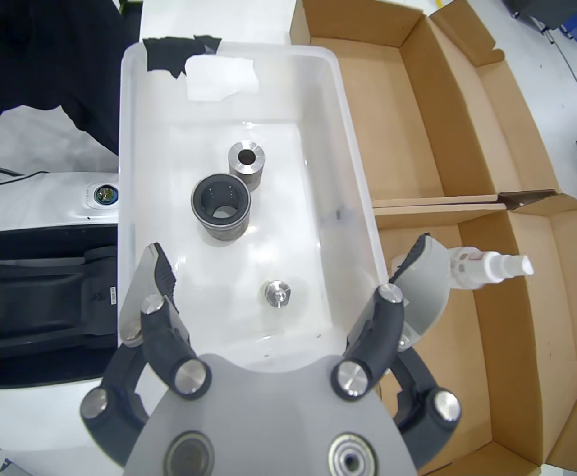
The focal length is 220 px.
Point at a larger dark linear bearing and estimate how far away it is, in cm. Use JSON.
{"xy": [221, 197], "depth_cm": 22.7}
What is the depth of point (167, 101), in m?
0.236
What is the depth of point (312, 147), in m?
0.274
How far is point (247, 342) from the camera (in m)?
0.232
